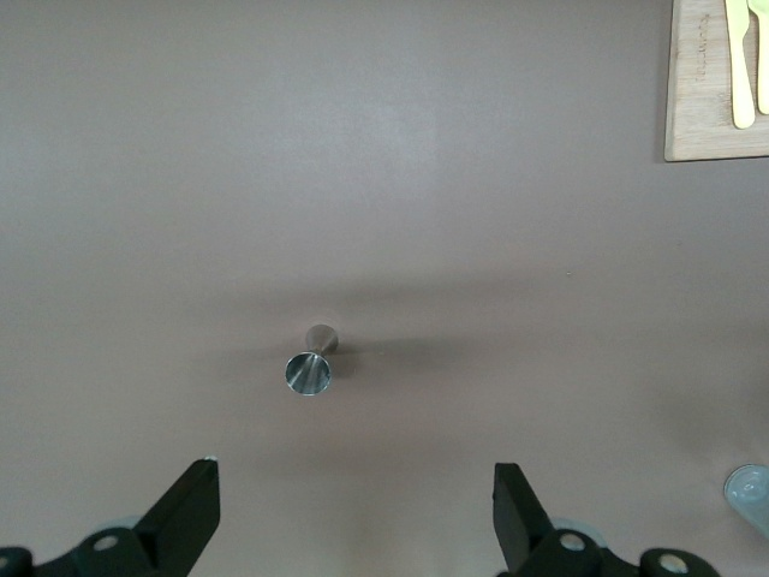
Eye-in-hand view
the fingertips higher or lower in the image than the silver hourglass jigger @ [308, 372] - lower
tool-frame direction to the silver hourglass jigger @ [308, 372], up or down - down
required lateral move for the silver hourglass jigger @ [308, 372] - left
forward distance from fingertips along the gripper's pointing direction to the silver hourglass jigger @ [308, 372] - 32.6 cm
